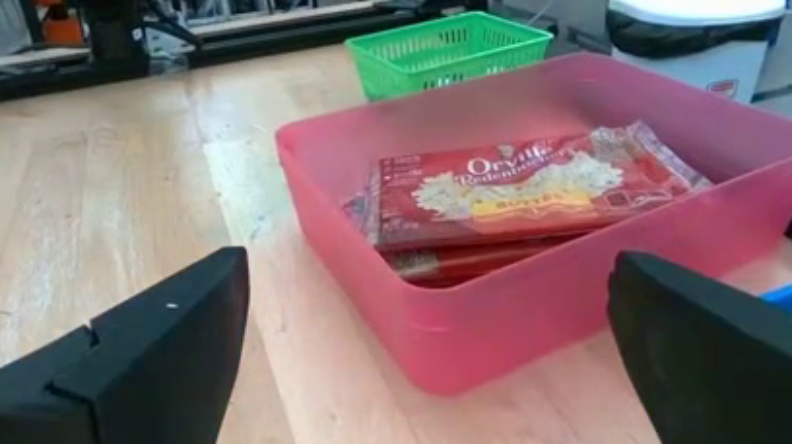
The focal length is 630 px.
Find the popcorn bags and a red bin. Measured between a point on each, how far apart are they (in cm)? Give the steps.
Popcorn bags: at (528, 190), depth ≈ 33.9 cm
Red bin: at (556, 311), depth ≈ 27.6 cm
Gap in the image plane ≈ 5.1 cm
Depth gap = 33.9 - 27.6 = 6.3 cm
Distance = √(gap in the image plane² + depth gap²) = √(5.1² + 6.3²) = 8.1 cm
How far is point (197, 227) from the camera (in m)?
0.414
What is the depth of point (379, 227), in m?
0.333
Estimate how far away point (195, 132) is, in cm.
55.1
